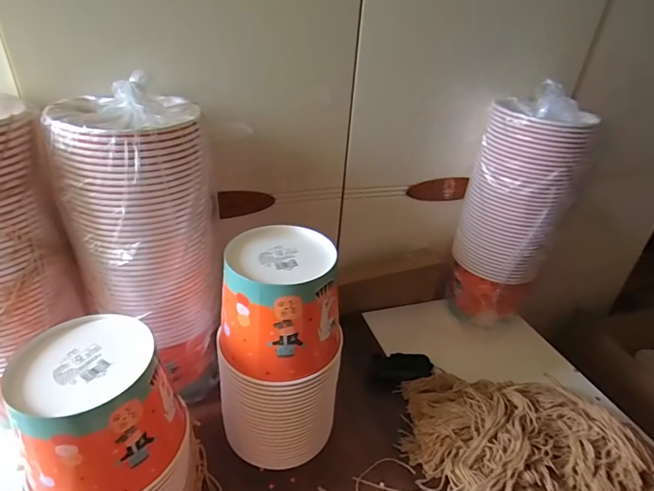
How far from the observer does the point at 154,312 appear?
1.712 feet

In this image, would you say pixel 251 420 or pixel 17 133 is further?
pixel 251 420

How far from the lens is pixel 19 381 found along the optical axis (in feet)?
1.26

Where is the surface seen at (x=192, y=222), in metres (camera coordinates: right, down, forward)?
(-0.166, -0.028, 0.498)

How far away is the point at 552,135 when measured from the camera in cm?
61.8

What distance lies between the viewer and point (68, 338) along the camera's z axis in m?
0.43

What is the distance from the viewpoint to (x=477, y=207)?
757 millimetres

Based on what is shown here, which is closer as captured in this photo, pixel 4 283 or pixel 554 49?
pixel 4 283

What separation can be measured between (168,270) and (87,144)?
16.8cm

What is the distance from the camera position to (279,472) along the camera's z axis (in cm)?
57.3

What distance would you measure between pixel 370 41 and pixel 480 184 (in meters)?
0.40

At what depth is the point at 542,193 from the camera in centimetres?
67.2

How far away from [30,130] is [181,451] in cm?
40.9

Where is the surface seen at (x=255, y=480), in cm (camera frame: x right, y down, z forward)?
(-9.8, 32.5, 55.7)

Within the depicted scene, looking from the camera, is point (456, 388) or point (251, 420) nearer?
point (251, 420)

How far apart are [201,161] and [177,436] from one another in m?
0.32

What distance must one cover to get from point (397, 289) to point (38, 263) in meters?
0.66

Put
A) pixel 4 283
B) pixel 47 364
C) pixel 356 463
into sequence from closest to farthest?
pixel 47 364 → pixel 4 283 → pixel 356 463

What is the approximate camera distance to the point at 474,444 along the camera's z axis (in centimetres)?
59.3

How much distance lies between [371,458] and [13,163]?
60.0cm

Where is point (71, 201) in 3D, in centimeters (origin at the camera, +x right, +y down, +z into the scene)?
(-29.0, -5.0, 45.7)

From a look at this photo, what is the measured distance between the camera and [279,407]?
0.53m

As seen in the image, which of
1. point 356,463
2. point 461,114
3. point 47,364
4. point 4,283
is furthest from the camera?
point 461,114
